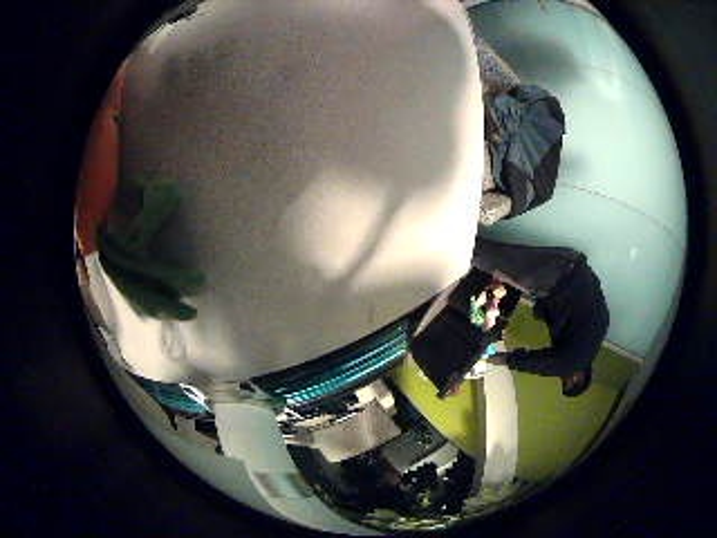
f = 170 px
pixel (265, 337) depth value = 0.089 metres.
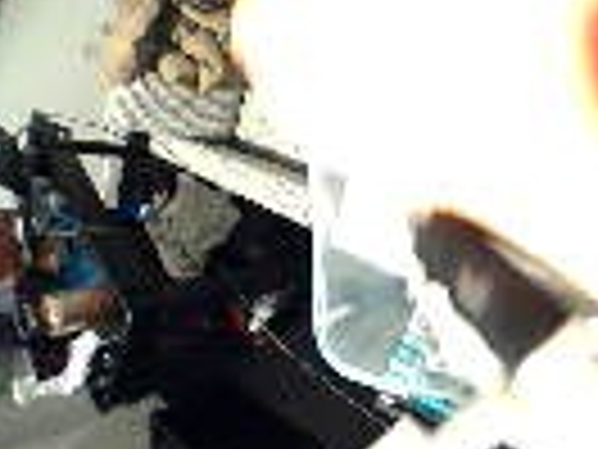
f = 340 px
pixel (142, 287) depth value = 0.728 metres.
